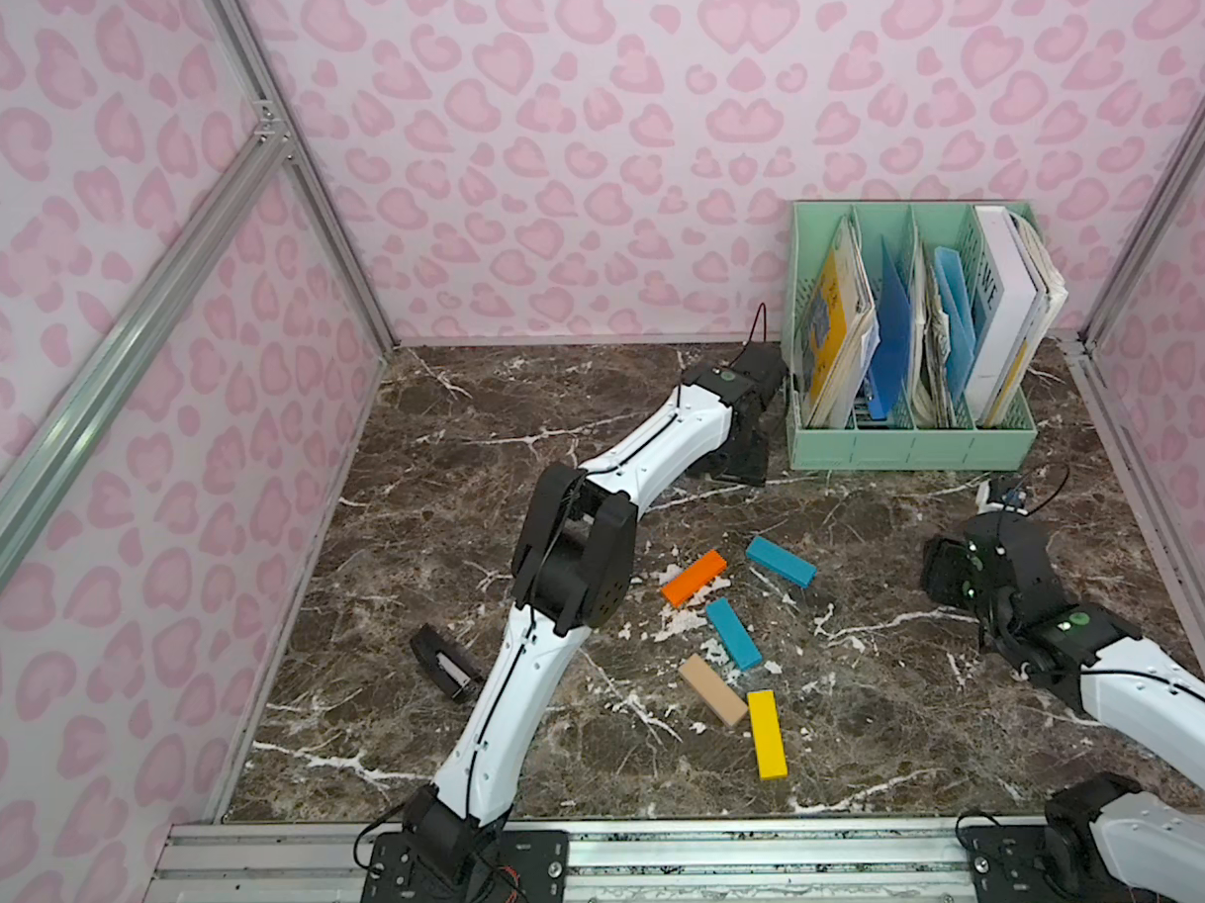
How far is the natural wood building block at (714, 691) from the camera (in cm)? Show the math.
Edge pixels: (685, 662), (743, 720)
Actual size ≈ 9.4 cm
Apparent size = √((743 - 685)² + (720 - 662)²) = 82 px
Focal length ≈ 740 px
Depth = focal length × actual size / apparent size = 740 × 9.4 / 82 = 84.8 cm
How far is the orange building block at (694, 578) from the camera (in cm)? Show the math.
Edge pixels: (666, 599), (722, 556)
Actual size ≈ 9.2 cm
Apparent size = √((722 - 666)² + (599 - 556)²) = 71 px
Depth = focal length × actual size / apparent size = 740 × 9.2 / 71 = 95.9 cm
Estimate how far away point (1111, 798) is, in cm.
65.0
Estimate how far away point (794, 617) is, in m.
0.927
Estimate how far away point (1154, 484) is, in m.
1.106
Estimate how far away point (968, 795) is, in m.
0.798
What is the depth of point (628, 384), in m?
1.175
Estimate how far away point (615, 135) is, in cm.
100.4
